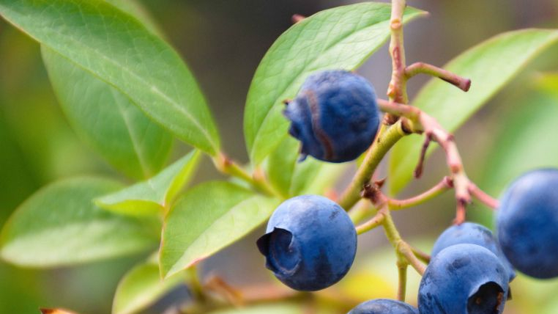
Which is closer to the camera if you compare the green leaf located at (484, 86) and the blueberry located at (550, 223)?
the blueberry
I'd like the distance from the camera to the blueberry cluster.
about 14.6 cm
